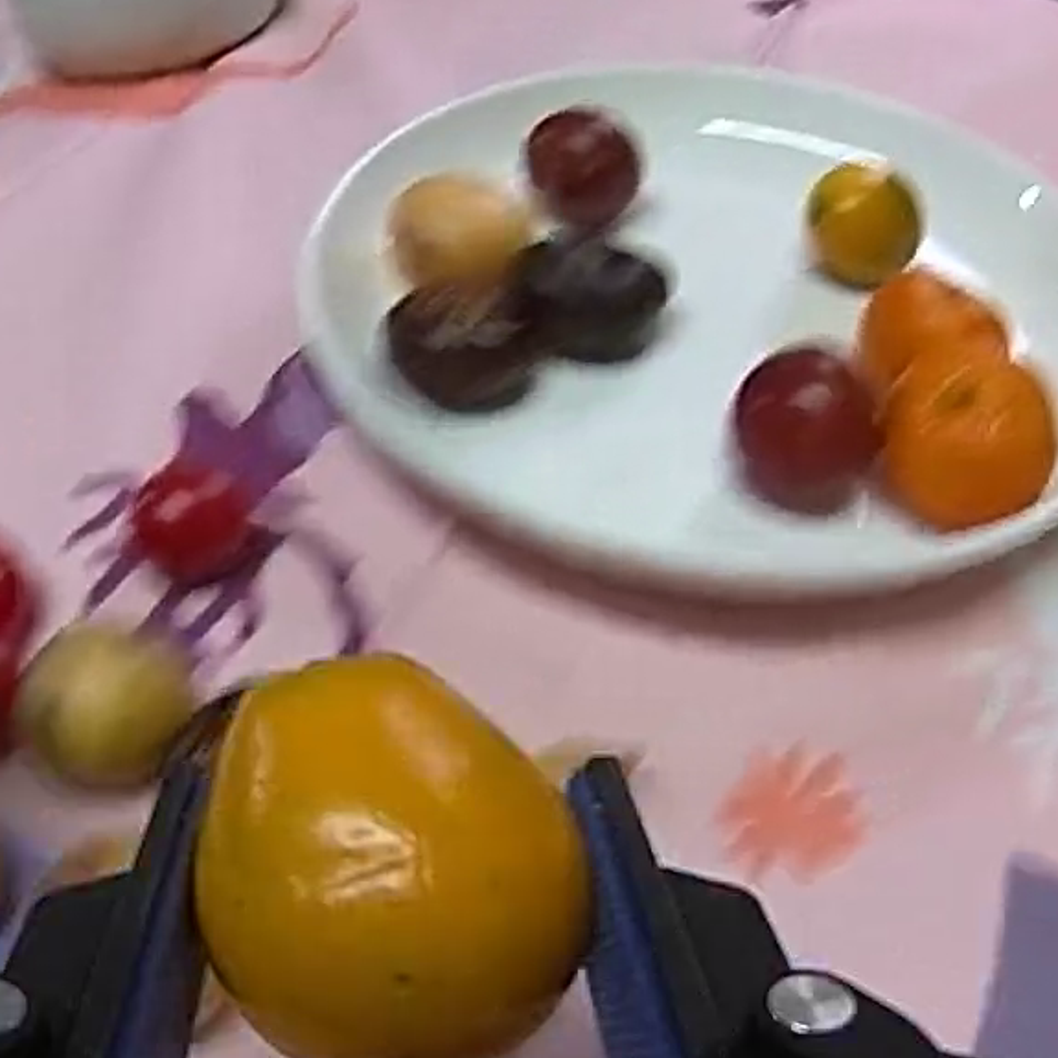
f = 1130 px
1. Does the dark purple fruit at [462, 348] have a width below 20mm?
No.
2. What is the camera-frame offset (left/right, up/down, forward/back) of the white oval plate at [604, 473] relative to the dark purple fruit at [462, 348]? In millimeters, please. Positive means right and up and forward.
[37, -34, -5]
